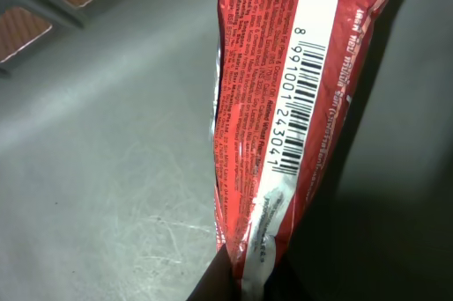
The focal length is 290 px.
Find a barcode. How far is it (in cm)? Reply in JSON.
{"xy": [306, 73], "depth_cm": 6.8}
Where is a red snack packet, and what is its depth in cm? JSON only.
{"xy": [295, 40], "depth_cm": 6.8}
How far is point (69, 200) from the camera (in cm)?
11.5
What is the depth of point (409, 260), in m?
0.09
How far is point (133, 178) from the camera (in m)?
0.11
